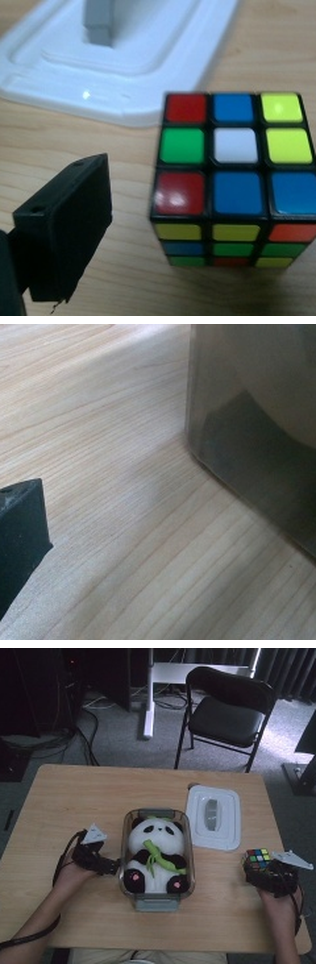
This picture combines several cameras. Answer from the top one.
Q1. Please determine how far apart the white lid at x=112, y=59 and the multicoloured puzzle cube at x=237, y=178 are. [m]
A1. approximately 0.154 m

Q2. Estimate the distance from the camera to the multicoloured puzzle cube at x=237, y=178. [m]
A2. approximately 0.094 m

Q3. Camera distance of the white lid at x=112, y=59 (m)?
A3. approximately 0.213 m

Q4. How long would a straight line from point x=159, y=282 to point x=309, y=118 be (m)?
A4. approximately 0.131 m

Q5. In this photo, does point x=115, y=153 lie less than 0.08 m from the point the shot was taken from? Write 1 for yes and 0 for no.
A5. 0

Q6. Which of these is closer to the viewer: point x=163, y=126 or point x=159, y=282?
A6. point x=163, y=126

